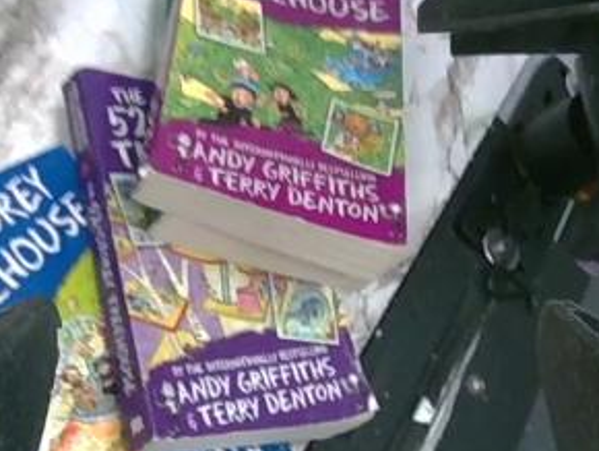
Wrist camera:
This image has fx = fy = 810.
Q: Give the depth of the point at (x=310, y=365) relative to the camera. I need it in cm.
A: 41.3 cm
Q: What distance is the point at (x=515, y=125) from the camera at in cm?
A: 59.3 cm
Q: Judging from the image, how far is the point at (x=294, y=46) from the point at (x=515, y=125) in cm?
A: 22.4 cm
Q: Depth ordering question: the point at (x=581, y=69) in front of the point at (x=13, y=354) relative to the camera? Return a boolean.
A: false
Q: If you stretched a string from the point at (x=310, y=365) straight to the point at (x=515, y=234), how long would it be in cm?
A: 21.9 cm
